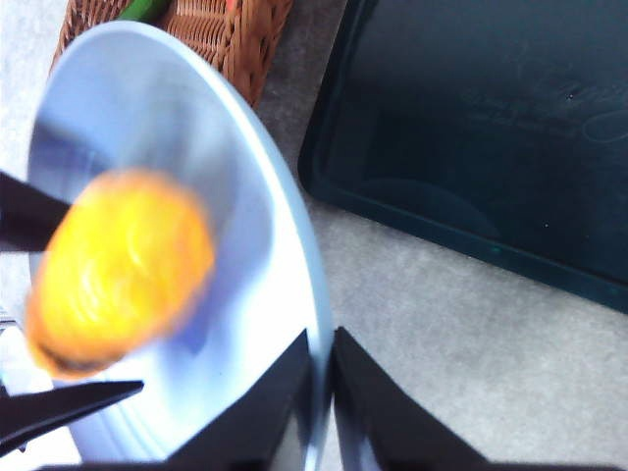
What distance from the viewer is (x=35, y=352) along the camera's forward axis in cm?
16.3

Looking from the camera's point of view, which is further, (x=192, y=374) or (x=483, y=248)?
(x=483, y=248)

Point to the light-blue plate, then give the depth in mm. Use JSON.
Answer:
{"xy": [196, 128], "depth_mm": 152}

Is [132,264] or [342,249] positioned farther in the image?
[342,249]

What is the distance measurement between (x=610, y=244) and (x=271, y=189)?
0.153m

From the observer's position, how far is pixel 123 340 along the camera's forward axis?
15.1 centimetres

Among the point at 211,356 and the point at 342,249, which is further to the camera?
the point at 342,249

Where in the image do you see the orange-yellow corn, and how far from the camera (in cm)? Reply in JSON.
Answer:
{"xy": [124, 265], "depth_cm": 14.6}

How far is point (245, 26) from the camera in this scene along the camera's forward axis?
23.9 centimetres

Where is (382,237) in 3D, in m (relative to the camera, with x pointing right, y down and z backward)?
(0.033, 0.002, -0.244)

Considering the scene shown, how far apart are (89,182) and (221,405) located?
0.114 meters

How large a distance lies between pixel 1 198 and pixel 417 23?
21.1 centimetres

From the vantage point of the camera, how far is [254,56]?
0.882 ft

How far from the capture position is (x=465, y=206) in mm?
218

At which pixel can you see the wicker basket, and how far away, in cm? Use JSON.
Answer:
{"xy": [227, 28], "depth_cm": 24.1}

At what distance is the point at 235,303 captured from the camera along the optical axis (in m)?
0.158

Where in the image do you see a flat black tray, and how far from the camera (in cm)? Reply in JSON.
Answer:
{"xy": [492, 128], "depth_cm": 21.4}

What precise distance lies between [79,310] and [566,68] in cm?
22.0

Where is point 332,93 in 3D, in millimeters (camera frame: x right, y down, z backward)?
(6, -85, -268)

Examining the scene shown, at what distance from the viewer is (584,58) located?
7.64 inches

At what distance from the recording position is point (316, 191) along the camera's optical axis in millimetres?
268
